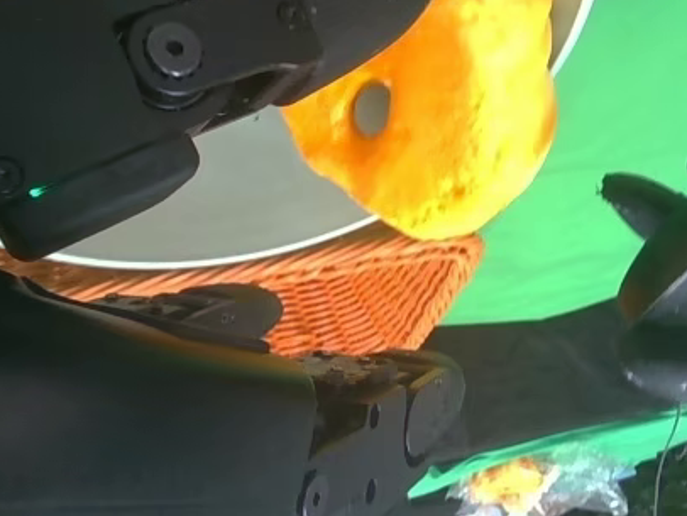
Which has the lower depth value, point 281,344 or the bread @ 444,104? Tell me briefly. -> Going with the bread @ 444,104.
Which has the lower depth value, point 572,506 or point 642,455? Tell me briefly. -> Going with point 572,506.
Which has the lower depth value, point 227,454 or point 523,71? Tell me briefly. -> Going with point 227,454.
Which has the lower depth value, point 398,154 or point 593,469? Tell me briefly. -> Going with point 398,154.
